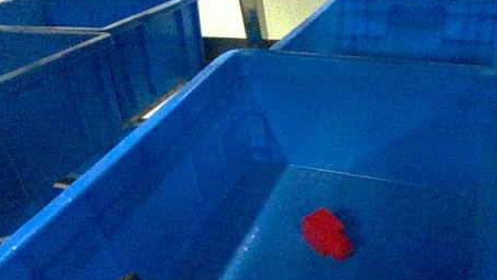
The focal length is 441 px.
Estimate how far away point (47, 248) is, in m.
0.314
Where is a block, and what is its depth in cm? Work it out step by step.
Position in the image: (325, 234)
Edge pixels: (307, 214), (348, 256)
Apparent size = √((348 − 307)² + (256 − 214)²) = 59 px
Actual size ≈ 6.4 cm
Depth = focal length × actual size / apparent size = 441 × 6.4 / 59 = 47.8 cm
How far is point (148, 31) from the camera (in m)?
0.840
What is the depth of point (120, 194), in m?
0.376
